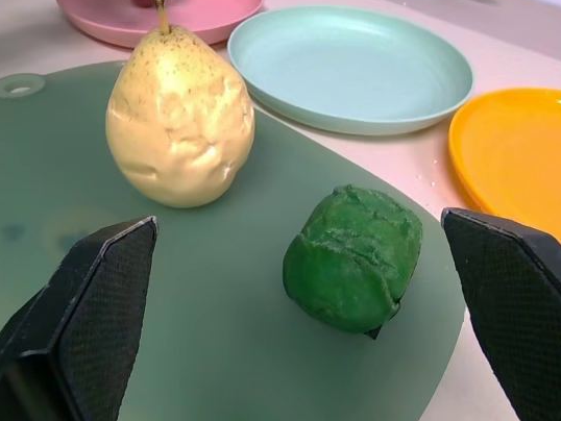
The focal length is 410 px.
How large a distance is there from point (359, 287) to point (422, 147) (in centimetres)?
16.4

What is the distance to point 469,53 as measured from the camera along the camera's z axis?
415mm

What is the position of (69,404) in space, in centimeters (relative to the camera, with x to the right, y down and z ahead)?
(-3.1, 2.9, 5.8)

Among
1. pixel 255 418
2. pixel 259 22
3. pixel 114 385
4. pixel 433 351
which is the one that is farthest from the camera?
pixel 259 22

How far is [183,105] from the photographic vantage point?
0.558 feet

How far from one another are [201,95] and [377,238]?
9.3cm

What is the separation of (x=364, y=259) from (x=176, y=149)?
0.09 meters

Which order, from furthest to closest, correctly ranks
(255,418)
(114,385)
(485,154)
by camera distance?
(485,154) → (255,418) → (114,385)

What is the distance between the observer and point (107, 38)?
33.2cm

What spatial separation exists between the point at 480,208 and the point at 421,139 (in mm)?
72

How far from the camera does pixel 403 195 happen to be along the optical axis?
24.6 cm

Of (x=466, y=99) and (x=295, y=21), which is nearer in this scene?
(x=466, y=99)

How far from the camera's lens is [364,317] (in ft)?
0.54

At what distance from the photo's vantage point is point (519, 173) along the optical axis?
271 mm

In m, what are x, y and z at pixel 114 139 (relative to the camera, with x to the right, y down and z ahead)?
(-0.075, -0.032, 0.182)

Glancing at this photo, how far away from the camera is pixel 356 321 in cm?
16.6

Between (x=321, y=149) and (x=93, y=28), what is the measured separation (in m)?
0.22

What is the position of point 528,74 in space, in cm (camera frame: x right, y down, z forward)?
(23.2, -12.8, 39.2)

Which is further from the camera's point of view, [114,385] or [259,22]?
[259,22]

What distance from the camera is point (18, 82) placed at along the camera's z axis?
0.946 ft

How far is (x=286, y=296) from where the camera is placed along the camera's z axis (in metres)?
0.19

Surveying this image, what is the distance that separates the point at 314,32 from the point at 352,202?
28.3cm

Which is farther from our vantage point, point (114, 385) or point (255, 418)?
point (255, 418)
